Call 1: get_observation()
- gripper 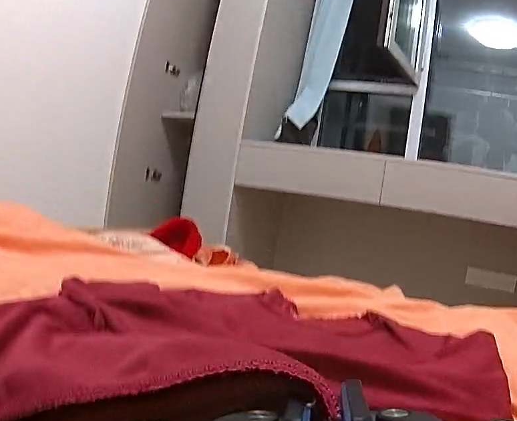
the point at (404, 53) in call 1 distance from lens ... 8 feet.
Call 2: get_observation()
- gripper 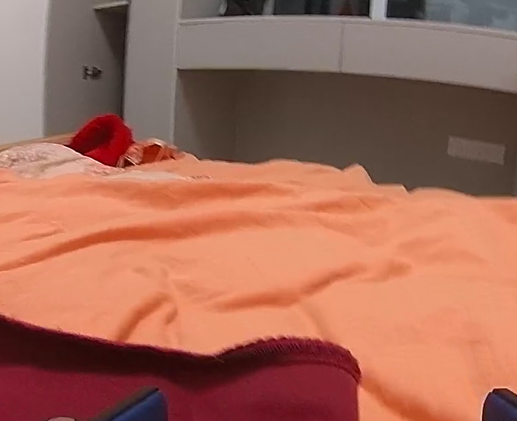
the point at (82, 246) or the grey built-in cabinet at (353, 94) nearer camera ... The point at (82, 246).
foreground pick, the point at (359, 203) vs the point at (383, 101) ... The point at (359, 203).
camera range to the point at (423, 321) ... 1 foot.
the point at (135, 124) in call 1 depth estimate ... 8 feet.
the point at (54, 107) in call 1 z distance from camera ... 7 feet.
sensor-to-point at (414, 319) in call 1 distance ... 2 feet.
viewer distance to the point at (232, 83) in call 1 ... 8 feet.
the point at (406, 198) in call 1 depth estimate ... 6 feet.
